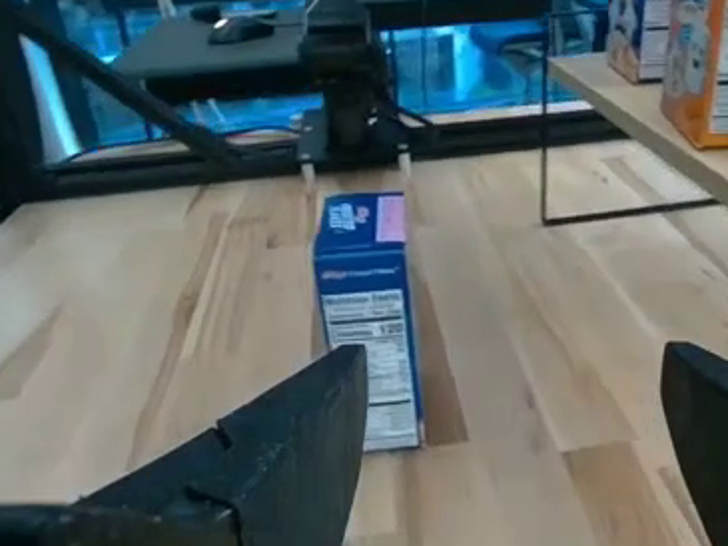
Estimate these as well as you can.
[request] How far into the scene is the surface at (x=184, y=0), counting from the camera in cm? Tell me briefly.
[reply] Maybe 340.0 centimetres.
[request] From where this photo was taken, how far away is the surface at (x=433, y=383) in cm? Answer in a sentence.
[reply] The surface at (x=433, y=383) sits about 39.4 centimetres away.
[request] How far away from the viewer does the surface at (x=603, y=517) sit in cm? Tell me briefly.
[reply] 29.2 centimetres.
[request] How much distance separates the camera from the surface at (x=334, y=483) in cm? Tell me briefly.
[reply] 8.9 centimetres.
[request] Hey, which is nearer the camera, the surface at (x=485, y=202) or the surface at (x=717, y=46)? Tell me briefly.
[reply] The surface at (x=717, y=46), it seems.
[request] Kindly provide the distance between the surface at (x=433, y=383) and the surface at (x=603, y=517). In cm, please. Tell me briefly.
[reply] Looks like 13.2 centimetres.
[request] how far between the surface at (x=505, y=272) and the surface at (x=717, y=46)
In cm, please. Tell me briefly.
[reply] About 26.4 centimetres apart.
